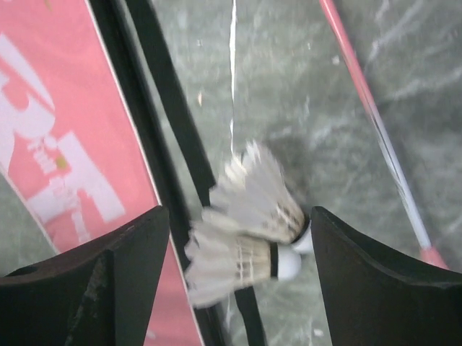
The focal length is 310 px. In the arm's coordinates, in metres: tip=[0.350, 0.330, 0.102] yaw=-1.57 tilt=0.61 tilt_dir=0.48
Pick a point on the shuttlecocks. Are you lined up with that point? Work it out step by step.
Shuttlecocks: at (255, 209)
Where the gripper would land if lowered straight down: (264, 177)
Error right in the picture: about -0.003 m
Error up in the picture: about -0.019 m
Picture right, in the arm's axes = (cos(yaw), sin(yaw)) = (cos(-1.57), sin(-1.57)) = (0.001, -1.000)
Picture up, in the arm's axes = (-sin(yaw), cos(yaw)) = (1.000, 0.001)
Move = error right * picture right + error up * picture up = -0.003 * (0.001, -1.000) + (-0.019) * (1.000, 0.001) = (-0.019, 0.003) m
Target = tip + move = (0.350, 0.330) + (-0.019, 0.003) = (0.331, 0.333) m
Distance to move = sqrt((-0.019)^2 + 0.003^2) = 0.019 m
Lined up (within 0.02 m)? 0.019 < 0.02, so yes
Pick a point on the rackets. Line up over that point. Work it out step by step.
Rackets: at (383, 138)
Where the gripper would land if lowered straight down: (264, 177)
Error right in the picture: about 0.067 m
Error up in the picture: about 0.023 m
Picture right, in the arm's axes = (cos(yaw), sin(yaw)) = (cos(-1.57), sin(-1.57)) = (0.001, -1.000)
Picture up, in the arm's axes = (-sin(yaw), cos(yaw)) = (1.000, 0.001)
Move = error right * picture right + error up * picture up = 0.067 * (0.001, -1.000) + 0.023 * (1.000, 0.001) = (0.023, -0.067) m
Target = tip + move = (0.350, 0.330) + (0.023, -0.067) = (0.373, 0.263) m
Distance to move = sqrt(0.023^2 + (-0.067)^2) = 0.071 m
Lined up to begin with (within 0.02 m)? 0.071 >= 0.02, so no
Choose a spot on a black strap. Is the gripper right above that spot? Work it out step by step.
Black strap: at (180, 121)
Where the gripper would land if lowered straight down: (264, 177)
Error right in the picture: about -0.079 m
Error up in the picture: about 0.023 m
Picture right, in the arm's axes = (cos(yaw), sin(yaw)) = (cos(-1.57), sin(-1.57)) = (0.001, -1.000)
Picture up, in the arm's axes = (-sin(yaw), cos(yaw)) = (1.000, 0.001)
Move = error right * picture right + error up * picture up = -0.079 * (0.001, -1.000) + 0.023 * (1.000, 0.001) = (0.023, 0.079) m
Target = tip + move = (0.350, 0.330) + (0.023, 0.079) = (0.373, 0.409) m
Distance to move = sqrt(0.023^2 + 0.079^2) = 0.082 m
Lined up (within 0.02 m)? 0.082 >= 0.02, so no
